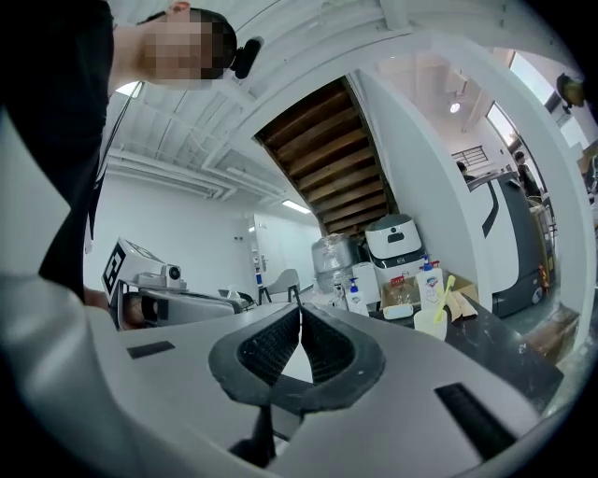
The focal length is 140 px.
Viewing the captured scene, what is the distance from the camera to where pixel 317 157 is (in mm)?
1725

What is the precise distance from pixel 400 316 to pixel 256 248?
256.0cm

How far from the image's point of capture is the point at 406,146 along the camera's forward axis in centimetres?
88.8

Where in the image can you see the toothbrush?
[445, 300]

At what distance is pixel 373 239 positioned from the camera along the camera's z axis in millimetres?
1379

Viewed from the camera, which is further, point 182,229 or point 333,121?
point 182,229

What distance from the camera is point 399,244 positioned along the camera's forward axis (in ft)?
3.911

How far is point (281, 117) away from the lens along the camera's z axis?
1.439 metres

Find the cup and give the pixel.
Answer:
(431, 323)

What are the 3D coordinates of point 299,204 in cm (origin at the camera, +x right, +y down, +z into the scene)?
(-2.5, -74.6, 344.5)

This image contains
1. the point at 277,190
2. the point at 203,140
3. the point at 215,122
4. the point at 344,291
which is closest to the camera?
the point at 344,291

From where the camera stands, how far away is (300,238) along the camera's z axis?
4.096m

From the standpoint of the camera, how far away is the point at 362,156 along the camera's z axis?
1.642 metres

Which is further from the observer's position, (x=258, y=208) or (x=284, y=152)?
(x=258, y=208)

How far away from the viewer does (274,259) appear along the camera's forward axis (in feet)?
9.886

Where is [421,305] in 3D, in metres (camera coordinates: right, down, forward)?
(0.435, 0.255, 0.379)

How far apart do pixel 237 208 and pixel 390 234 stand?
2.619 meters

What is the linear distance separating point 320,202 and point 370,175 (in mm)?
925

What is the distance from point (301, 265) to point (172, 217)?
307.8 cm
